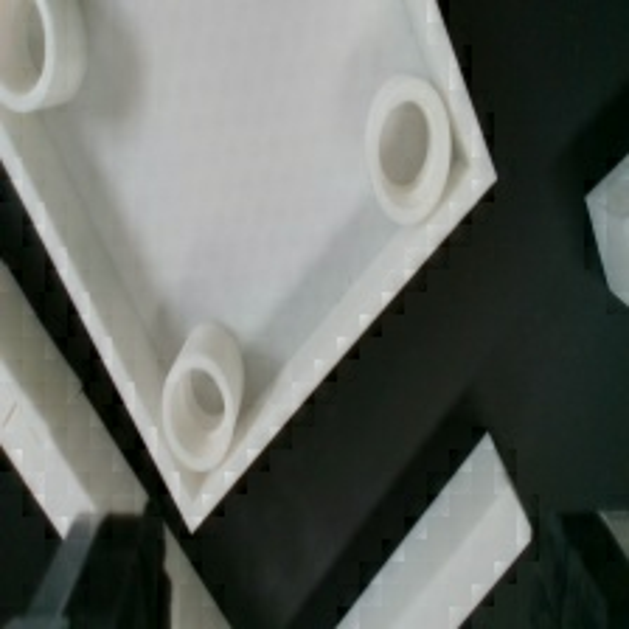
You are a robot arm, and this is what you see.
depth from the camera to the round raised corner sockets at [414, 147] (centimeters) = 20.3
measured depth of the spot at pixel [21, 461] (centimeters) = 21.4
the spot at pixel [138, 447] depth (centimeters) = 23.8
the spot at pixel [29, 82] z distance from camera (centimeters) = 19.8
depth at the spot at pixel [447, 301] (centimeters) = 22.1
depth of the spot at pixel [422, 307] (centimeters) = 22.1
